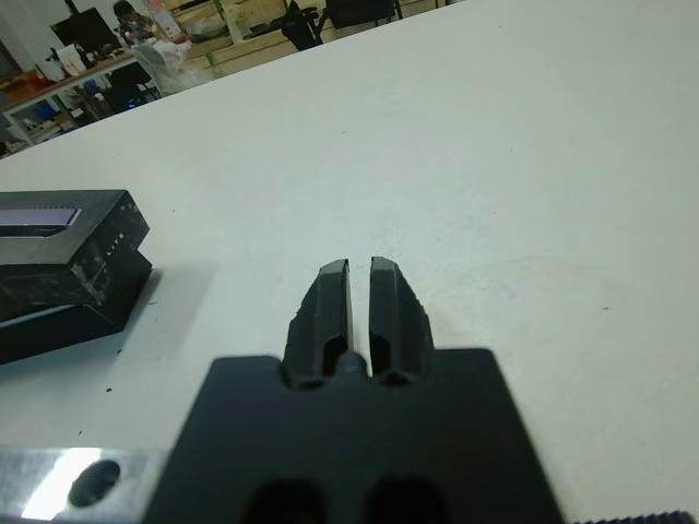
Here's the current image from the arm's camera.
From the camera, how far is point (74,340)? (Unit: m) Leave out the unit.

0.157

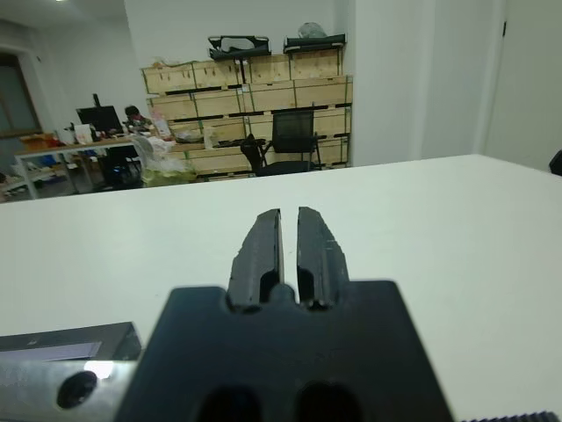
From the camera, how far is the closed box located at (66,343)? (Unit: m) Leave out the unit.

0.171

